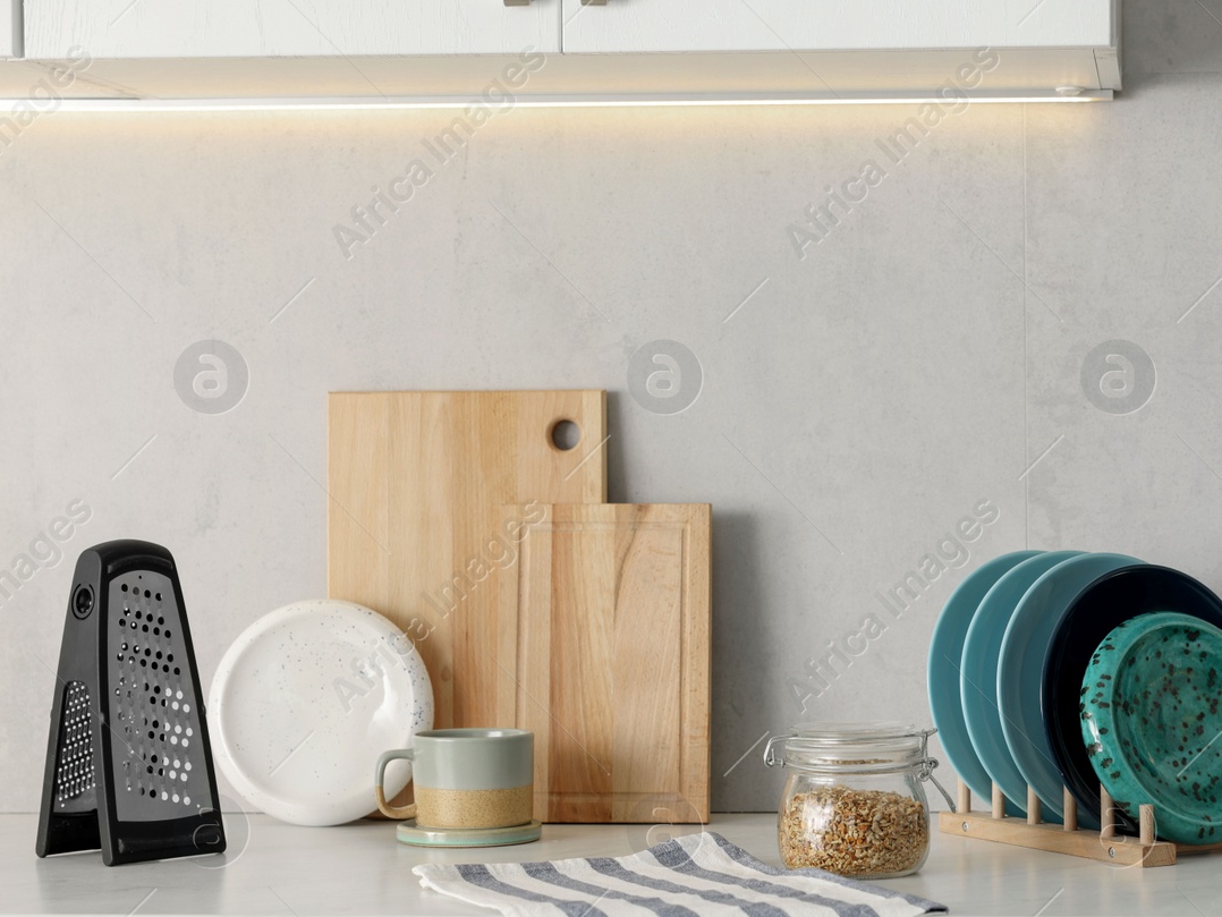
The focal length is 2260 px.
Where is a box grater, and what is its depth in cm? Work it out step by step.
Location: (127, 719)
Edges: (124, 541), (130, 860)
Apparent size = sqrt((130 - 124)**2 + (860 - 541)**2) = 319 px
Real size ~ 22.7 cm
Distance from the camera = focal length * real size / apparent size = 2260 * 22.7 / 319 = 160.8 cm
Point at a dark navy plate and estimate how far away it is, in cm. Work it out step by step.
Location: (1094, 631)
Edges: (1051, 749), (1172, 568)
Apparent size = sqrt((1172 - 1051)**2 + (749 - 568)**2) = 218 px
Real size ~ 15.9 cm
Distance from the camera = focal length * real size / apparent size = 2260 * 15.9 / 218 = 164.8 cm
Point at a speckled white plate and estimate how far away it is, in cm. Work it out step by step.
Location: (316, 710)
Edges: (248, 801), (384, 617)
Apparent size = sqrt((384 - 248)**2 + (801 - 617)**2) = 229 px
Real size ~ 18.1 cm
Distance from the camera = focal length * real size / apparent size = 2260 * 18.1 / 229 = 178.6 cm
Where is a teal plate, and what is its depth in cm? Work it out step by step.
Location: (1028, 674)
Edges: (1043, 816), (1054, 566)
Apparent size = sqrt((1054 - 1043)**2 + (816 - 566)**2) = 250 px
Real size ~ 18.4 cm
Distance from the camera = focal length * real size / apparent size = 2260 * 18.4 / 250 = 166.3 cm
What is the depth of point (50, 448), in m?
1.84
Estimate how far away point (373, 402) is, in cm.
181.1
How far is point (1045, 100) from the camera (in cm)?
177.8
